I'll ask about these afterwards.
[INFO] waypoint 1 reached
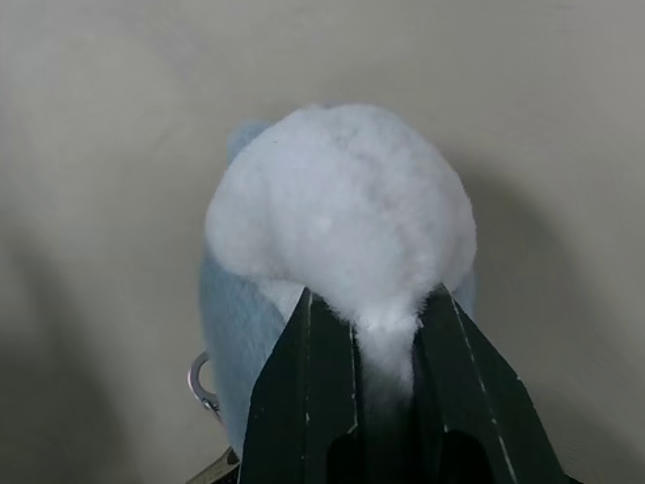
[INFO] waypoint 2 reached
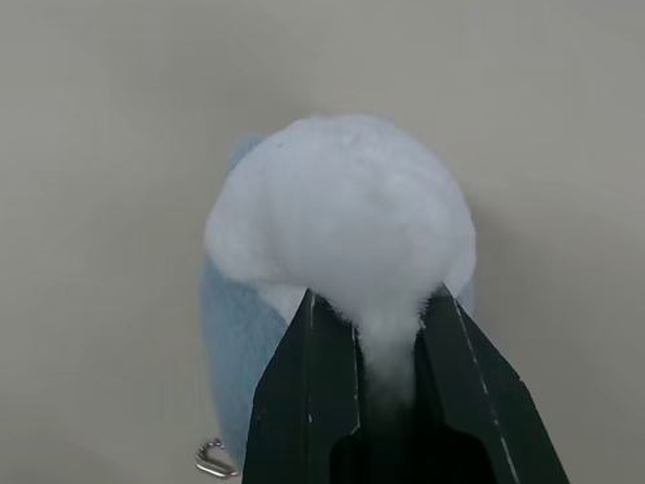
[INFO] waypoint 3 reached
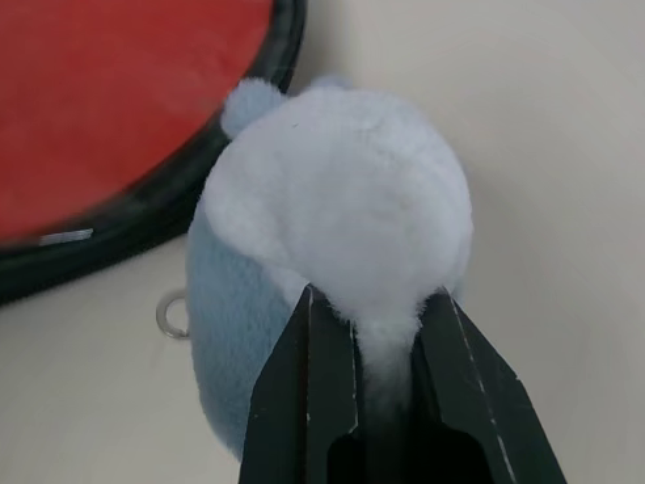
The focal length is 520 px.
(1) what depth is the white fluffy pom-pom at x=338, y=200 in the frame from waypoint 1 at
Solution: Seen from the camera, the white fluffy pom-pom at x=338, y=200 in the frame from waypoint 1 lies at a depth of 79 mm.
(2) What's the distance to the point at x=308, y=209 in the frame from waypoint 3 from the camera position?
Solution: From the lens, the point at x=308, y=209 in the frame from waypoint 3 is about 84 mm away.
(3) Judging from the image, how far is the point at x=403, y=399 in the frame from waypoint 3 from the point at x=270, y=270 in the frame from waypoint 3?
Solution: Measured in 3D, the distance from the point at x=403, y=399 in the frame from waypoint 3 to the point at x=270, y=270 in the frame from waypoint 3 is 34 mm.
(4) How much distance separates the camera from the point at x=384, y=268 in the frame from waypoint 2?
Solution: From the lens, the point at x=384, y=268 in the frame from waypoint 2 is about 72 mm away.
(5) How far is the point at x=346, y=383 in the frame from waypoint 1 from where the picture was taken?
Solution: The z-distance from the camera to the point at x=346, y=383 in the frame from waypoint 1 is 65 mm.
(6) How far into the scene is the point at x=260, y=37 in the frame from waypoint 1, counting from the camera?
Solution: The picture puts the point at x=260, y=37 in the frame from waypoint 1 at a depth of 177 mm.
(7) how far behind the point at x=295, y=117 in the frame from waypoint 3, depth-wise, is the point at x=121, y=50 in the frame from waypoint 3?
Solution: The point at x=121, y=50 in the frame from waypoint 3 is farther from the camera than the point at x=295, y=117 in the frame from waypoint 3 by 99 mm.
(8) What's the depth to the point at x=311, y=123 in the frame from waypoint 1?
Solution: The point at x=311, y=123 in the frame from waypoint 1 has a depth from the camera of 90 mm.
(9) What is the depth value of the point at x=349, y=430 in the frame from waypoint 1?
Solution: From where the picture was taken, the point at x=349, y=430 in the frame from waypoint 1 is about 61 mm away.
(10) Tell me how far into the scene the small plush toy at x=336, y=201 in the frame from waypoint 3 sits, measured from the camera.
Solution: From where the picture was taken, the small plush toy at x=336, y=201 in the frame from waypoint 3 is about 81 mm away.
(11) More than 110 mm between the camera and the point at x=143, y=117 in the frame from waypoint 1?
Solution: yes
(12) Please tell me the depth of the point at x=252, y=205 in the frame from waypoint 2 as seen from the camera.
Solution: In camera coordinates, the point at x=252, y=205 in the frame from waypoint 2 has a depth of 89 mm.
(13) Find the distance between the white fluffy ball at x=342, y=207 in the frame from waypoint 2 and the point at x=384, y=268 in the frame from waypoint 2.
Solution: The straight-line distance between the white fluffy ball at x=342, y=207 in the frame from waypoint 2 and the point at x=384, y=268 in the frame from waypoint 2 is 11 mm.
